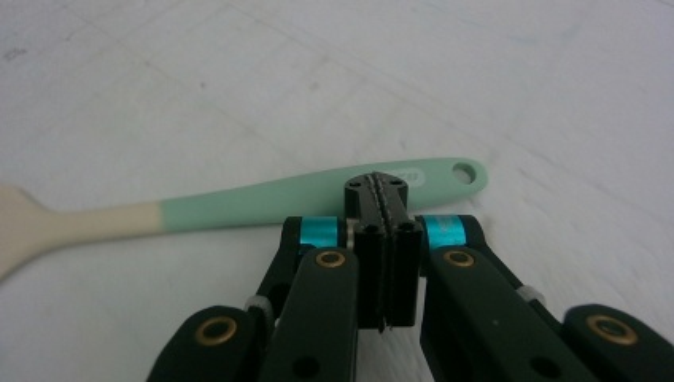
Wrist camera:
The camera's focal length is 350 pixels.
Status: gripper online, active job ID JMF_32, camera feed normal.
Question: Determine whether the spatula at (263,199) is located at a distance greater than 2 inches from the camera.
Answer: Yes

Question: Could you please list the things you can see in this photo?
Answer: There is a kitchen utensil lying on a white surface, with a robot gripper in front of it.

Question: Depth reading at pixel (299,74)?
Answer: Around 5.5 inches

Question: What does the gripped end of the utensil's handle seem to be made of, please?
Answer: The handle seems to be made of smooth plastic or silicone.

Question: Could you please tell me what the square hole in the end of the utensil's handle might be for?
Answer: The hole is actually rounded, likely for hanging.

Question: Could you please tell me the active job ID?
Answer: The active job ID is JMF_32.

